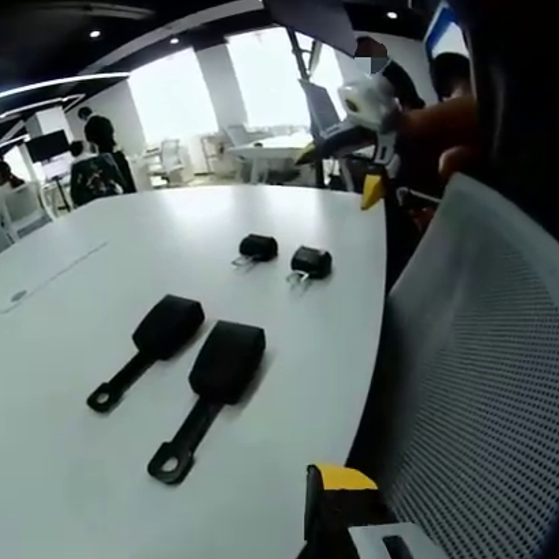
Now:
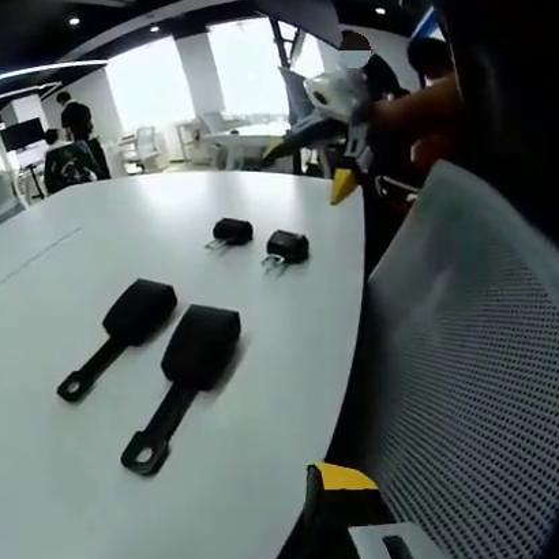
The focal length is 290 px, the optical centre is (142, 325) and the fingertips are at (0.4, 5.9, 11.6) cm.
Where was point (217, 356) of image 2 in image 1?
[243, 371]
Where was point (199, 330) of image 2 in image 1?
[226, 346]
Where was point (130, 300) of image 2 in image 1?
[159, 315]
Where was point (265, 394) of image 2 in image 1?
[287, 408]
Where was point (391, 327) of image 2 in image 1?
[411, 340]
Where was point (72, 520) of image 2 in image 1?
[96, 524]
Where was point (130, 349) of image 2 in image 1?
[158, 363]
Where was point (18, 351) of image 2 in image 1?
[47, 362]
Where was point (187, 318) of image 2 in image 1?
[214, 333]
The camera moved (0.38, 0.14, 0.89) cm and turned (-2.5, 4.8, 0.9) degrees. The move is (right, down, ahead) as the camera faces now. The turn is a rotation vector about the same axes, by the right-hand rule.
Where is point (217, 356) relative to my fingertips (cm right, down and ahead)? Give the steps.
Same point in image 1: (243, 371)
Lens distortion: small
Corrected for the turn = (243, 371) rotated by (2.5, -4.8, -0.9) degrees = (217, 356)
Shift in x = 217 - 217 = 0 px, too small to triangulate
Depth by eye ≈ 22.6 cm
Right of the camera ≈ 6.0 cm
Down from the camera ≈ 2.5 cm
Offset = (right, down, depth) - fingertips = (6.0, 2.5, 22.6) - (0.4, 5.9, 11.6) = (5.6, -3.4, 11.0) cm
Between the fingers? no
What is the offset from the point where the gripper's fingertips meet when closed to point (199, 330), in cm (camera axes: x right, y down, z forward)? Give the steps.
Same point in image 1: (226, 346)
Lens distortion: small
Corrected for the turn = (226, 346) rotated by (2.5, -4.8, -0.9) degrees = (200, 332)
Shift in y = 332 - 330 = 2 px, too small to triangulate
Depth by eye ≈ 23.9 cm
Right of the camera = (x - centre x) * depth / focal length = (199 - 142) * 23.9 / 290 = 4.7 cm
Down from the camera = (y - centre y) * depth / focal length = (330 - 325) * 23.9 / 290 = 0.4 cm
Offset = (right, down, depth) - fingertips = (4.7, 0.4, 23.9) - (0.4, 5.9, 11.6) = (4.3, -5.5, 12.3) cm
Between the fingers? no
